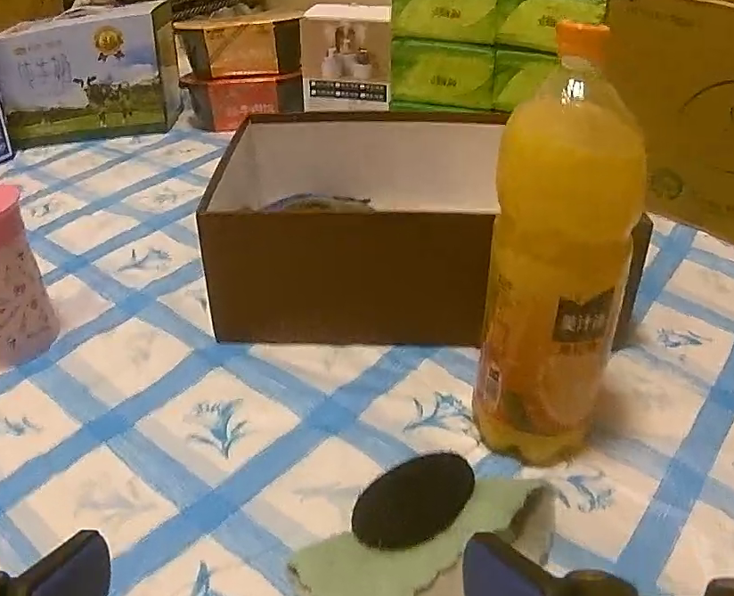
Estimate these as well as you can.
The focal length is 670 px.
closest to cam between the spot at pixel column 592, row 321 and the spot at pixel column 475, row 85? spot at pixel column 592, row 321
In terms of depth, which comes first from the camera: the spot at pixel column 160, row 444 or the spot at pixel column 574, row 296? spot at pixel column 574, row 296
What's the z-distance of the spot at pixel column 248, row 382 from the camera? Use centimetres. 49.1
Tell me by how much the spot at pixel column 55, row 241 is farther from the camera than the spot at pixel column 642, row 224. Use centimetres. 21.8
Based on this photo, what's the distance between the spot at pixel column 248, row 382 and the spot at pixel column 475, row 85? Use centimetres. 50.2
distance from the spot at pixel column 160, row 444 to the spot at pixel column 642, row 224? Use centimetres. 38.5
